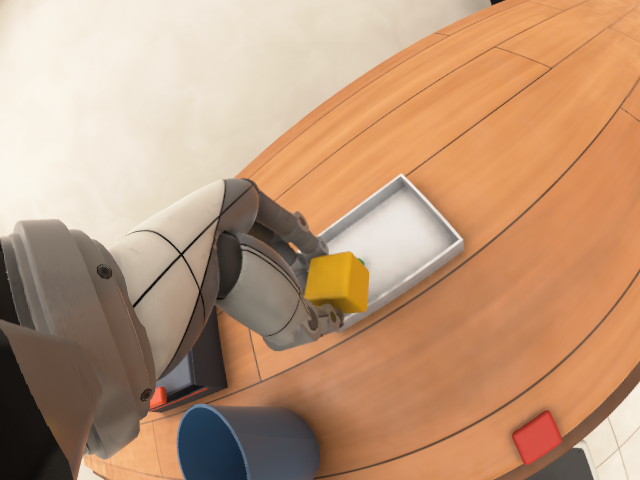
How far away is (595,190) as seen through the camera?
0.434ft

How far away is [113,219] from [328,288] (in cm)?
218.4

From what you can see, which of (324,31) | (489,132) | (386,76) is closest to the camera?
(489,132)

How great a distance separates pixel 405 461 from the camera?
5.49 inches

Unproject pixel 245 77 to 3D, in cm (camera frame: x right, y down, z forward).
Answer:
(-45.2, -98.6, 127.3)

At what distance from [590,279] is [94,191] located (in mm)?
2291

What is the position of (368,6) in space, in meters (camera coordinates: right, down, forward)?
(0.310, -1.491, 1.108)

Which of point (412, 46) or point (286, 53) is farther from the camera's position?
point (286, 53)

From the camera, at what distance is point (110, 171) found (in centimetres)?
130.9

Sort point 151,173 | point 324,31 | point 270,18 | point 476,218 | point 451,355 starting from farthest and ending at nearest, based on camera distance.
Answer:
1. point 151,173
2. point 324,31
3. point 270,18
4. point 476,218
5. point 451,355

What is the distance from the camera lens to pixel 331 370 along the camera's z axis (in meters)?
0.21

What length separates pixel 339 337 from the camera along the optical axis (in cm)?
22.7

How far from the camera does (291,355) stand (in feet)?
0.81

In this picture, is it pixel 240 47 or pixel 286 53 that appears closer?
pixel 240 47

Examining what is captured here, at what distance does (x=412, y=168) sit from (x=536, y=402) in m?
0.26

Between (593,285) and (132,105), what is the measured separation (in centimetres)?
189.6

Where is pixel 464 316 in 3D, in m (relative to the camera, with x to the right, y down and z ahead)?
(0.116, 0.061, 0.174)

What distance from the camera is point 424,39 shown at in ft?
1.26

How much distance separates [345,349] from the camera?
218 mm

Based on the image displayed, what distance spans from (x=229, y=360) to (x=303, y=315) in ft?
0.81

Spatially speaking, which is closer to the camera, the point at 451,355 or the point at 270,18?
the point at 451,355

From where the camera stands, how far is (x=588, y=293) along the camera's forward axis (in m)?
0.12

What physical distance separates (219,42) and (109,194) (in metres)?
1.32
